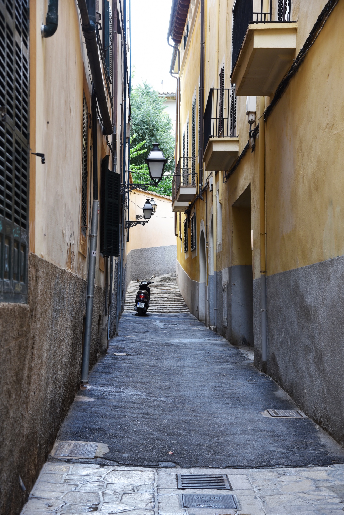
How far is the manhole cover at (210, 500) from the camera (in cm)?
373.2
